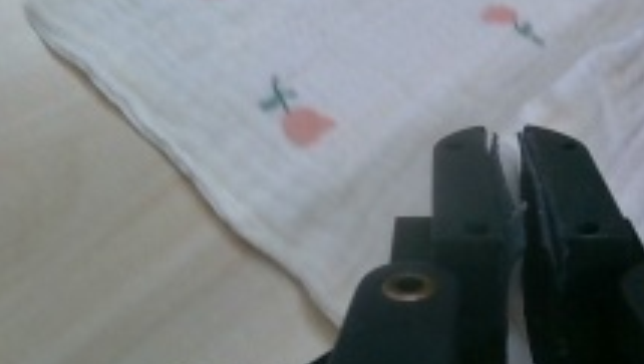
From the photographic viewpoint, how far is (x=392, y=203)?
0.645ft

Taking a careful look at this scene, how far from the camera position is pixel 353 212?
195 millimetres

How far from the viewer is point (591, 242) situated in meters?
0.069

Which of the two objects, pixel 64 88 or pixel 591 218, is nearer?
pixel 591 218

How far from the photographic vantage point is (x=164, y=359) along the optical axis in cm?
16.8

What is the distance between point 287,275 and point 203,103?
6.6cm

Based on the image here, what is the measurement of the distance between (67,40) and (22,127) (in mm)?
38

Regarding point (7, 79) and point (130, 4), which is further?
point (130, 4)

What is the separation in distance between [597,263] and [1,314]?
0.150 meters

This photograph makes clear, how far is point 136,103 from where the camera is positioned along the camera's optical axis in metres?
0.214

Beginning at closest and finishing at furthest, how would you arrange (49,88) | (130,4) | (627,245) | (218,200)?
(627,245) < (218,200) < (49,88) < (130,4)

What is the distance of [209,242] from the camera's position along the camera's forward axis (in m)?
0.187

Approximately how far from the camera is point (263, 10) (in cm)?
24.4

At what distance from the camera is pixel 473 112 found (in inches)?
8.67

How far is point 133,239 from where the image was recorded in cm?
18.7

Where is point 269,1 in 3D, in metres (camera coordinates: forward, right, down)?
(0.248, -0.019, -0.068)

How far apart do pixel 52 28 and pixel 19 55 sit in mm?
15

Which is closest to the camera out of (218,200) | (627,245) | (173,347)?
(627,245)

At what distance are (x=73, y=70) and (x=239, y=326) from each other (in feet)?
0.337

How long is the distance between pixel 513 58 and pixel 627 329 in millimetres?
191

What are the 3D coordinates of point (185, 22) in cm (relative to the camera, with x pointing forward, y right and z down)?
(23.7, -4.7, -5.6)

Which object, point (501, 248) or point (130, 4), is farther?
point (130, 4)

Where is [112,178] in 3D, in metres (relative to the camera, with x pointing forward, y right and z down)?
(0.197, -0.057, -0.001)
